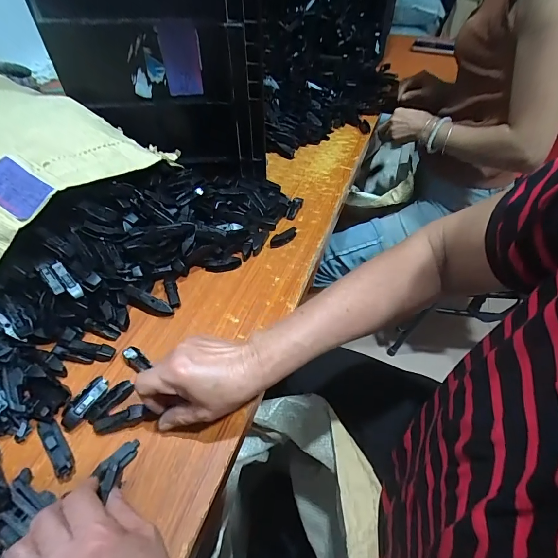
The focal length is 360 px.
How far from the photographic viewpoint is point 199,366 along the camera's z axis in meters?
0.333

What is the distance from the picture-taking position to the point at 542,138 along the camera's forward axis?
21.54 inches

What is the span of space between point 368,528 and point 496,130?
24.01 inches

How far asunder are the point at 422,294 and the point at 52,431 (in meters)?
0.400

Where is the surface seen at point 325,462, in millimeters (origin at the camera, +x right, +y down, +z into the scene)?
(59, 231, 450)

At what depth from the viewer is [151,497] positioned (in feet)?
1.100

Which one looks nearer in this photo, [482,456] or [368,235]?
[482,456]

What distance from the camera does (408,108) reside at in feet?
2.394

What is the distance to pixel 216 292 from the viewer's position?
0.505 meters

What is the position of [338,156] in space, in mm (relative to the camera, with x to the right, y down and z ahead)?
(123, -254, 739)

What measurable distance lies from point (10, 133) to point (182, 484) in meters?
0.472

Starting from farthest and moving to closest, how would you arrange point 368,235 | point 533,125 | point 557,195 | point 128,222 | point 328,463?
1. point 368,235
2. point 533,125
3. point 128,222
4. point 328,463
5. point 557,195

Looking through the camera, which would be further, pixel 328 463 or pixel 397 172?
pixel 397 172

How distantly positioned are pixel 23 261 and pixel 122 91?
301 millimetres

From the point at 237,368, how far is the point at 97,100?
19.14 inches

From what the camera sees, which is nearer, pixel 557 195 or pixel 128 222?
pixel 557 195

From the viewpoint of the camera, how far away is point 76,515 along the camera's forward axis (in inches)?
10.64

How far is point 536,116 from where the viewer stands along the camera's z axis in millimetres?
546

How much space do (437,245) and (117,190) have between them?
409 mm

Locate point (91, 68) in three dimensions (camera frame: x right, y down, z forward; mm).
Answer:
(-272, -305, 518)

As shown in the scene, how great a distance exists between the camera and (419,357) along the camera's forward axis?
1096 mm

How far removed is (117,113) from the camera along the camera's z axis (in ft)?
1.879

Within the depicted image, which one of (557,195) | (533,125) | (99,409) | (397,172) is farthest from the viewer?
(397,172)
